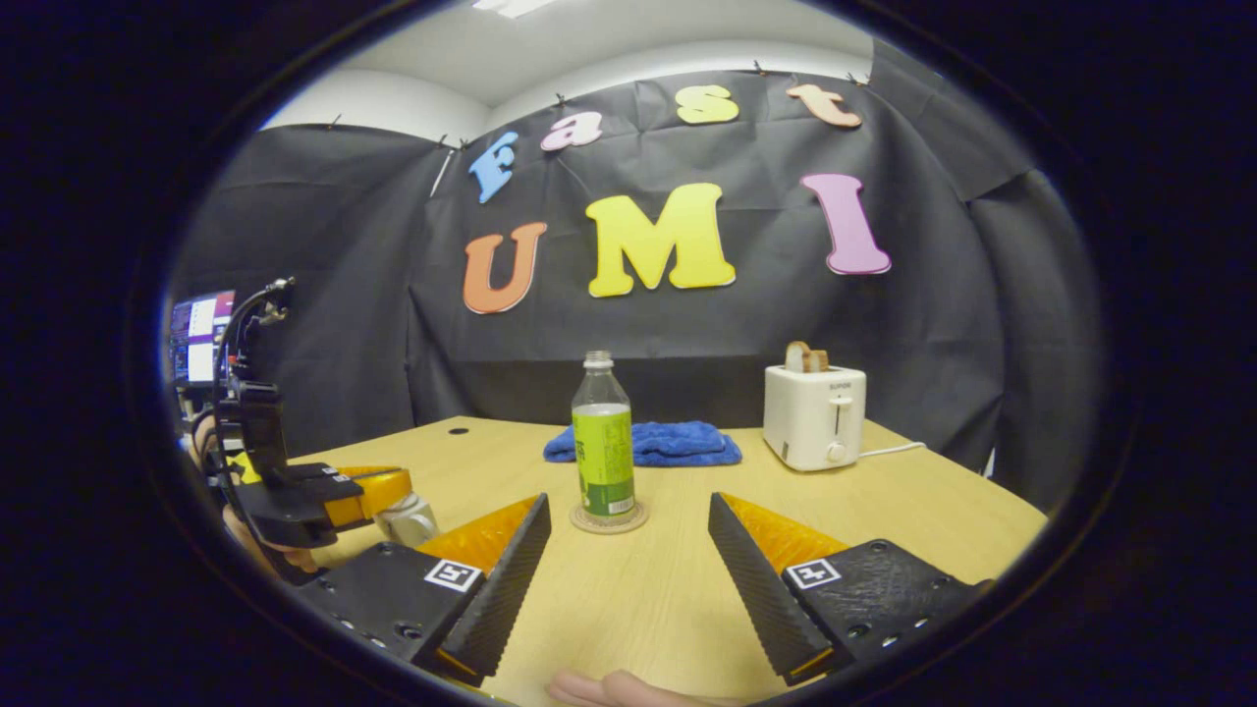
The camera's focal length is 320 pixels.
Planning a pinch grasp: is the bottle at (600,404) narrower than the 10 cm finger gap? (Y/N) Y
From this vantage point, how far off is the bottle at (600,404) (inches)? 12.4
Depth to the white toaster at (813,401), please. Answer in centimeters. 38.3
